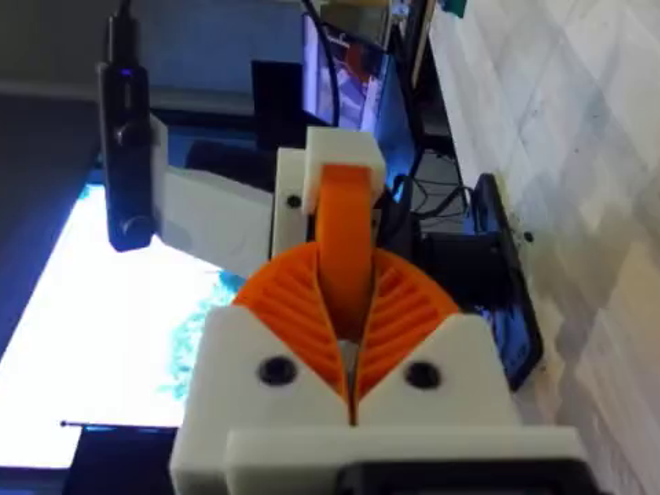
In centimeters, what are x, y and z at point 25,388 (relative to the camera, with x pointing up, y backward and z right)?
(-69.2, -251.3, -149.4)

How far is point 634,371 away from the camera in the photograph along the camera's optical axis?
0.26m

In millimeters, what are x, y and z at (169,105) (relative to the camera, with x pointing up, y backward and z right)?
(1051, -3716, -1178)

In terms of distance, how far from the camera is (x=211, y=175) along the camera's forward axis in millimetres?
330

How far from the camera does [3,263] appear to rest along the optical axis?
286.8 centimetres

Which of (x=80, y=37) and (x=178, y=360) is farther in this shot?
(x=80, y=37)

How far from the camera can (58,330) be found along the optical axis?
8.951 feet

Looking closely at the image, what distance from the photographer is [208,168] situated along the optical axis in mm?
343

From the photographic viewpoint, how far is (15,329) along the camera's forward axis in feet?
8.72

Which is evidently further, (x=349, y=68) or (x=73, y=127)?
(x=73, y=127)

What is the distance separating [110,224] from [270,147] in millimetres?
1759

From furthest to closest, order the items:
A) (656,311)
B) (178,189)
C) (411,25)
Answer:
(411,25)
(178,189)
(656,311)

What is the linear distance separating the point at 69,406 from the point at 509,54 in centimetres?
267.7

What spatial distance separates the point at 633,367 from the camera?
25.9cm

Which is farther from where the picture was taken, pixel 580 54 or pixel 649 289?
pixel 580 54

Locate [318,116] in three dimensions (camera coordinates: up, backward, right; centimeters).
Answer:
(32.0, -121.7, -2.8)

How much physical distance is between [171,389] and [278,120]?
1557mm

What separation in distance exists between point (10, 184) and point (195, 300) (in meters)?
1.43

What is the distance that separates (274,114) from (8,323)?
1852 millimetres

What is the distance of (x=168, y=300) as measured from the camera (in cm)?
297.1

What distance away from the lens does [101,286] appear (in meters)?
2.94

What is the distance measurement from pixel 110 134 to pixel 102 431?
1943 millimetres

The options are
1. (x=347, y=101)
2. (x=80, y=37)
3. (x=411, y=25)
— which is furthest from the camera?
(x=80, y=37)
